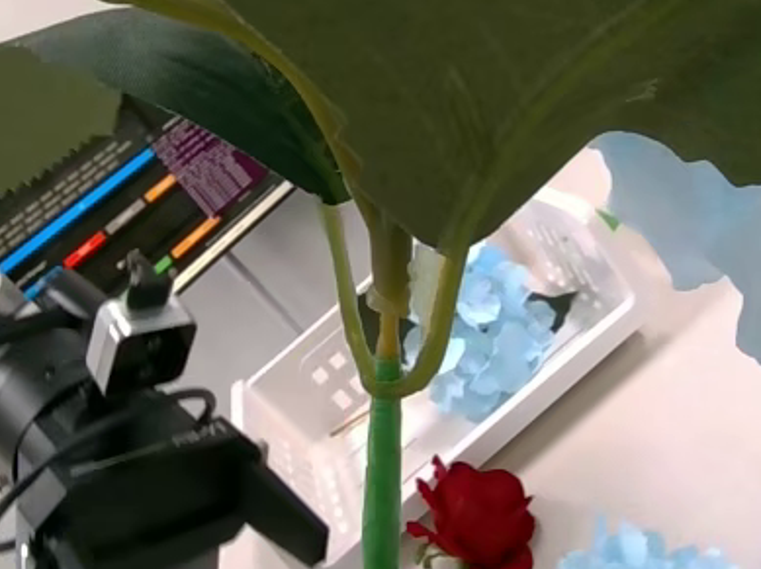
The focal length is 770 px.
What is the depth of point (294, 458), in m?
0.771
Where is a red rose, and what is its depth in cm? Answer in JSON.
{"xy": [492, 525], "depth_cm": 51.0}
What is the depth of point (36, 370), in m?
0.419
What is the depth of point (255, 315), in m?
2.353
